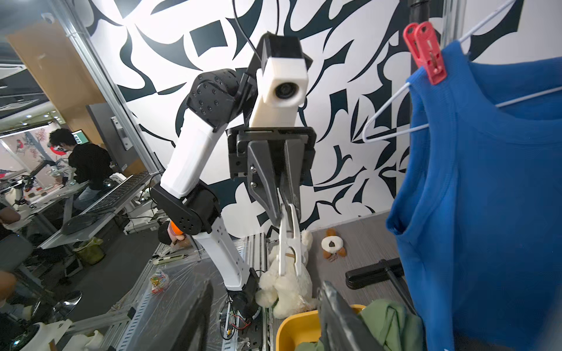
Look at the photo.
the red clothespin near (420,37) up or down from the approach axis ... up
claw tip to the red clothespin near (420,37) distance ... 22.9cm
